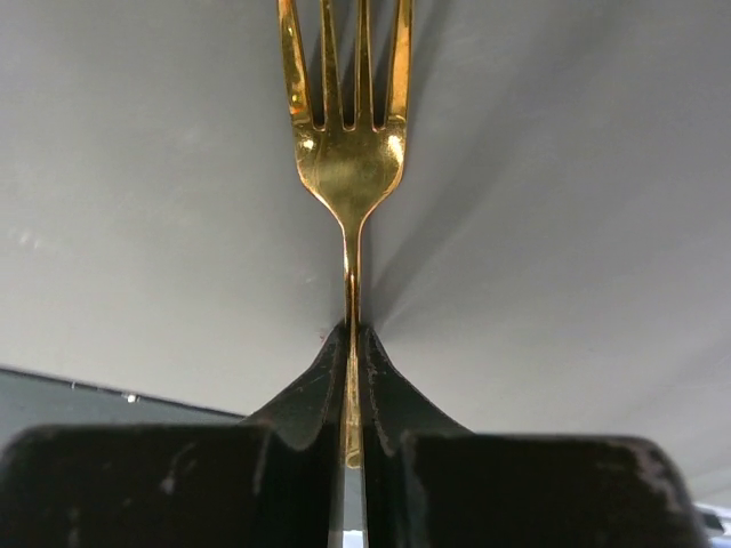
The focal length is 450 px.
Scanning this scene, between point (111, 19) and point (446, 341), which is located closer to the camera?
point (111, 19)

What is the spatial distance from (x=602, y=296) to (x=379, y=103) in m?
0.092

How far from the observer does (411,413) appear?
0.080m

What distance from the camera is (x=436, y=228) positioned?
0.379 ft

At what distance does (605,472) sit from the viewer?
3.2 cm

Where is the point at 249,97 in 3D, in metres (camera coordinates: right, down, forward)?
(-0.023, -0.036, 0.090)

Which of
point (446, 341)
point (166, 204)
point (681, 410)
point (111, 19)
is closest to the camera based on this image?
point (111, 19)

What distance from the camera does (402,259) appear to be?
123 mm

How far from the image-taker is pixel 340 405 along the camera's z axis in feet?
0.289

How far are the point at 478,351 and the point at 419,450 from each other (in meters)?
0.128

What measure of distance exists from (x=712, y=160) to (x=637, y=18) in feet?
0.137

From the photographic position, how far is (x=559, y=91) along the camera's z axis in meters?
0.089

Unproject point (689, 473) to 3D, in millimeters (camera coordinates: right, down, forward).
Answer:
(178, 107, 243)

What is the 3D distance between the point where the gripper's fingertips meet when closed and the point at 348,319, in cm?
1.5

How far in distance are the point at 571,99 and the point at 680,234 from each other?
0.055 meters

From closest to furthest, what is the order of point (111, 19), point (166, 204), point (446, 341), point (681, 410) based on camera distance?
point (111, 19)
point (166, 204)
point (446, 341)
point (681, 410)

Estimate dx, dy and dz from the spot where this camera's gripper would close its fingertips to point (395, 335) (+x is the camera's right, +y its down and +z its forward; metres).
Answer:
(0.014, -0.001, -0.001)

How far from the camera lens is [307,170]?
3.82 inches

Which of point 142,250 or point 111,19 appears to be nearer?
point 111,19

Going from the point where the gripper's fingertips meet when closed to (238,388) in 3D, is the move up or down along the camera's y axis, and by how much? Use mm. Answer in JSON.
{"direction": "down", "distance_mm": 23}

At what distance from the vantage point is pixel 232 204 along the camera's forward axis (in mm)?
109

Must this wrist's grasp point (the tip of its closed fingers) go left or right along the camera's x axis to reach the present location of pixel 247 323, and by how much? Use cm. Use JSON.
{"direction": "left", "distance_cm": 3.4}

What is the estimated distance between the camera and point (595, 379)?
0.558ft

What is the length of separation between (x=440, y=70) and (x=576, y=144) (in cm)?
3.6

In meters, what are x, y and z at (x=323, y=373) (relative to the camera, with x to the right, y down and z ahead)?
(-0.010, 0.022, 0.103)

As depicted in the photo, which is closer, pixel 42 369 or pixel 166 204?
pixel 166 204

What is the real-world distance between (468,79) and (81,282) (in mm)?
118
